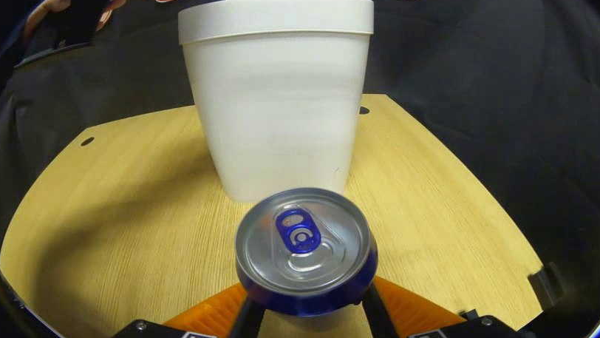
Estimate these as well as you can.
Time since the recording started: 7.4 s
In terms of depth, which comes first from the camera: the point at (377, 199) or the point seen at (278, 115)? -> point seen at (278, 115)
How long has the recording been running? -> The recording has been running for 7.4 s.
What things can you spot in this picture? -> I can see a drink can with a blue tab, a white container, a wooden tabletop, orange and black gripper fingers, dark fabric and part of a hand.
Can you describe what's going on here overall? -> A gripper with orange and black fingers is at a metal drink can above a light wooden tabletop. A tall white container stands just beyond it, with dark fabric around the table. Part of a person's hand shows at the upper left.
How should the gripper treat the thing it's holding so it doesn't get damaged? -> Grip it firmly but gently and keep it upright, since a thin metal can could dent if squeezed too hard.
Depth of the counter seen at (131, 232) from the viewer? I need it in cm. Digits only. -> 24.0
